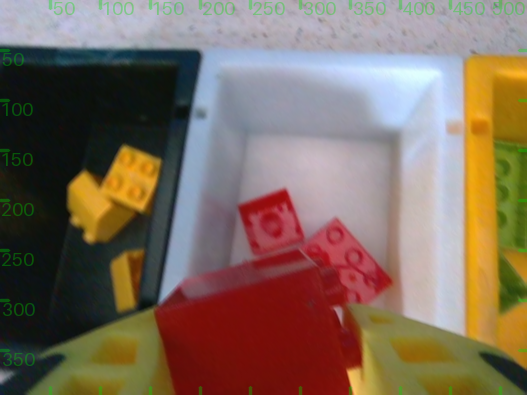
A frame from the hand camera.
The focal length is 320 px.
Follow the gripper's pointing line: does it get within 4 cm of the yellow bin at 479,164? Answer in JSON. {"value": false}
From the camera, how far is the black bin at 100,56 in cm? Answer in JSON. {"value_cm": 16.5}
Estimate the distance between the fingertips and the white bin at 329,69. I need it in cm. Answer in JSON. {"value_cm": 11.4}
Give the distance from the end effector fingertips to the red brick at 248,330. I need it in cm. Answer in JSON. {"value_cm": 2.2}
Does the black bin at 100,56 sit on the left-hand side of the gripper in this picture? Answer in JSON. {"value": true}
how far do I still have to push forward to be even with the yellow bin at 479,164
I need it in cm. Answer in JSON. {"value_cm": 5.5}
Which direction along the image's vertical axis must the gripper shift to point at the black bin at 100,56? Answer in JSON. {"value": "up"}
